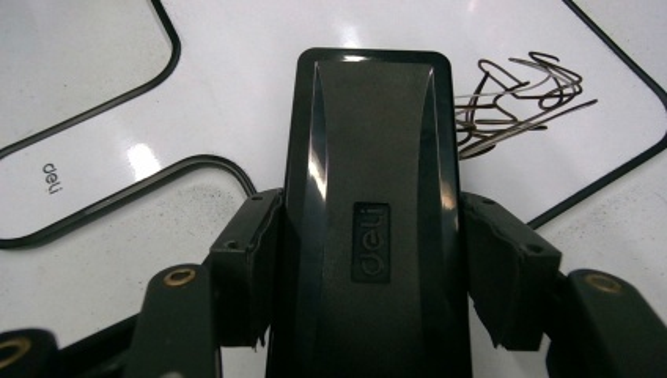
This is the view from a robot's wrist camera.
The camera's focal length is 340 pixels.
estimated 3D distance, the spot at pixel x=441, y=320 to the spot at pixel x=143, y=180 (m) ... 0.11
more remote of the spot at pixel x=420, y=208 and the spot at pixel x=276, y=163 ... spot at pixel x=276, y=163
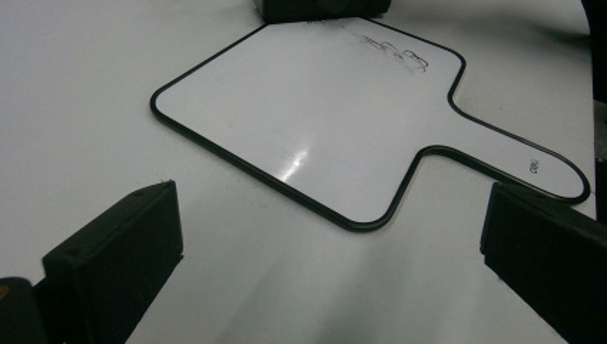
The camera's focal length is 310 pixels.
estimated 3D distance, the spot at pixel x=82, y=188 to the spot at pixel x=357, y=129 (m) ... 0.16
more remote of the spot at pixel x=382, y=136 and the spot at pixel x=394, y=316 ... spot at pixel x=382, y=136
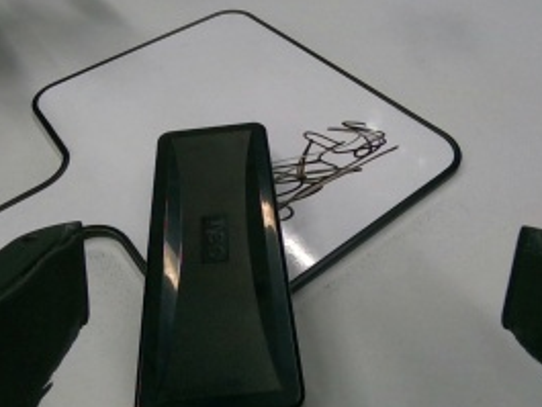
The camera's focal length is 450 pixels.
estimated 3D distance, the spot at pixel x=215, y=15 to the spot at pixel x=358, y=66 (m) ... 0.12
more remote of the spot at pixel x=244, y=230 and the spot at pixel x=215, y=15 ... spot at pixel x=215, y=15
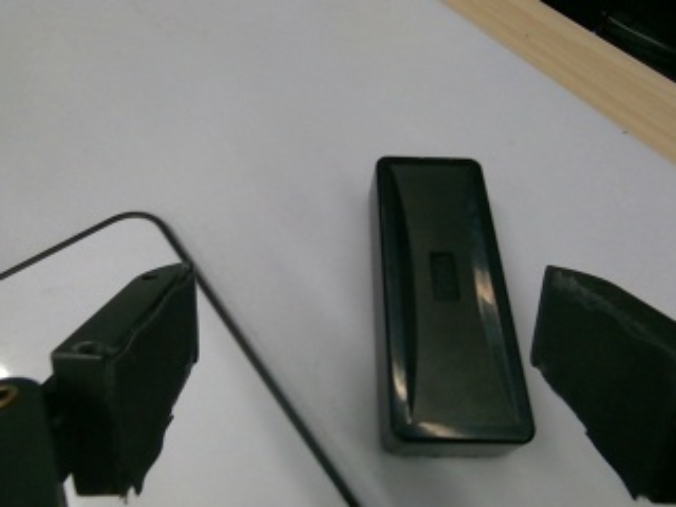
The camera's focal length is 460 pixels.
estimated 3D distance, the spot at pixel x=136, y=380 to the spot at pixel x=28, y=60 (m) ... 0.31
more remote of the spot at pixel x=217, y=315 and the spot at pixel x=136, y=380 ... spot at pixel x=217, y=315
